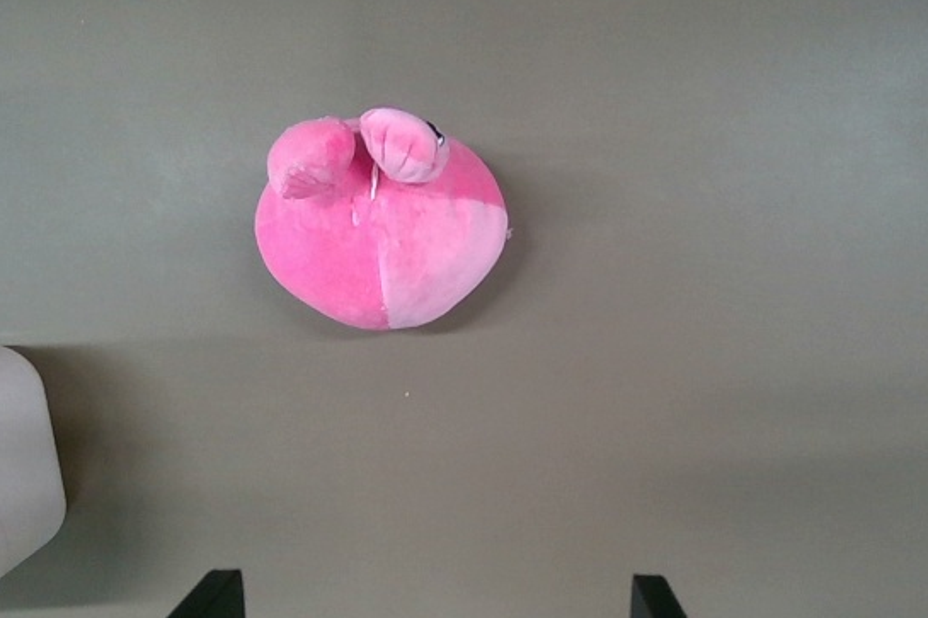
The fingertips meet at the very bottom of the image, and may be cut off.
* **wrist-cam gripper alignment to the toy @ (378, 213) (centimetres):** left: 5.7 / up: 11.8
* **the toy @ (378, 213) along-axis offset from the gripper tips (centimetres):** 27.9
